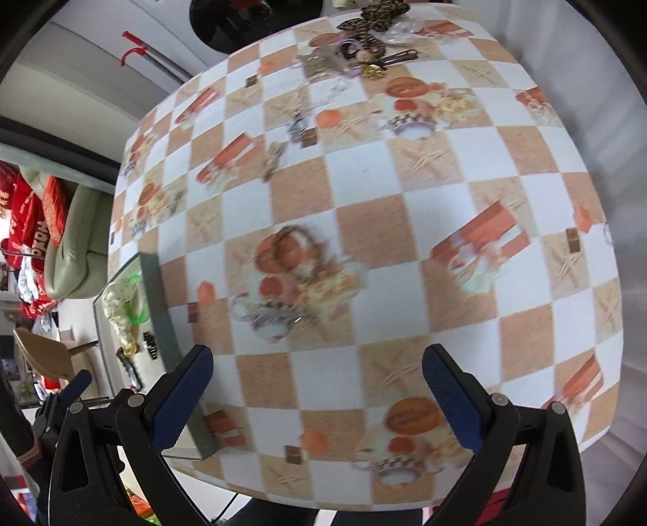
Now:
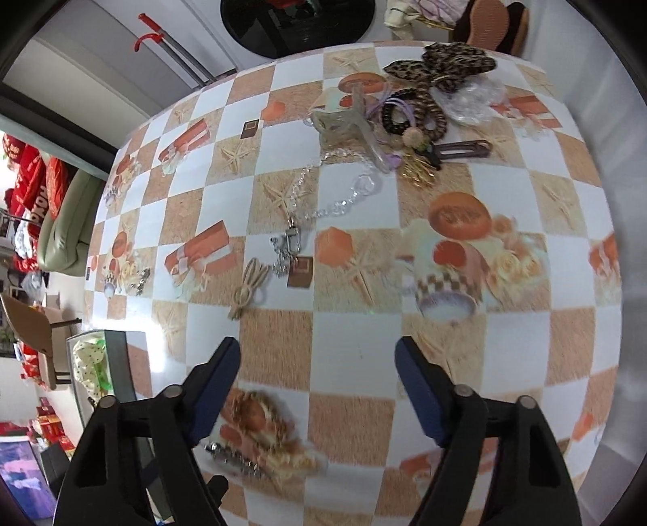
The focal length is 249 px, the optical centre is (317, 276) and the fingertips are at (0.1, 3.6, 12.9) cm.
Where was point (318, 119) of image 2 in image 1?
[300, 59]
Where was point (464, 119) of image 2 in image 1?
[395, 41]
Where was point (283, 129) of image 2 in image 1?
[276, 75]
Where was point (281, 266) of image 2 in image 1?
[295, 138]
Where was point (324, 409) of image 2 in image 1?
[350, 218]
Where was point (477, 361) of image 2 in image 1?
[452, 158]
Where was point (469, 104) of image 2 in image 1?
[397, 34]
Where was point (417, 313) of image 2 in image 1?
[395, 137]
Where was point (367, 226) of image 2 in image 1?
[347, 104]
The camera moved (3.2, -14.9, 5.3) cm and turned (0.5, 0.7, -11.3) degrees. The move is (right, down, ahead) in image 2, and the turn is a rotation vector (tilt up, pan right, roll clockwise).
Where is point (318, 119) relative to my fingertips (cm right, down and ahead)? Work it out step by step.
Match in image 1: (300, 59)
Lens distortion: too large to triangulate
Estimated depth ≈ 18.3 cm
Right of the camera ≈ 0.1 cm
Down from the camera ≈ -13.5 cm
From the fingertips = (right, down, depth) - fingertips = (0.1, -13.5, 18.3) - (0.1, 3.6, 12.9) = (0.0, -17.1, 5.4) cm
Between the fingers? no
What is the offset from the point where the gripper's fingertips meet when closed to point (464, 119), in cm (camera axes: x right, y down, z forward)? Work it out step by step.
Match in image 1: (395, 41)
Lens distortion: too large to triangulate
Estimated depth ≈ 15.9 cm
Right of the camera ≈ 13.1 cm
Down from the camera ≈ -13.9 cm
From the fingertips = (right, down, depth) - fingertips = (13.1, -13.9, 15.9) - (0.1, 3.6, 12.9) = (13.0, -17.5, 3.0) cm
Between the fingers? no
